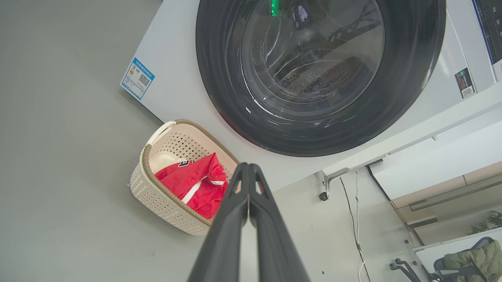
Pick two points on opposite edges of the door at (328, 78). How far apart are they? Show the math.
Real size ≈ 45.3 cm
Edge pixels: (202, 78), (429, 78)
Apparent size = 429 - 202 = 227 px
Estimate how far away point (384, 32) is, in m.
0.36
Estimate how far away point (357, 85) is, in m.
0.43
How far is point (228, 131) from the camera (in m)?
0.56
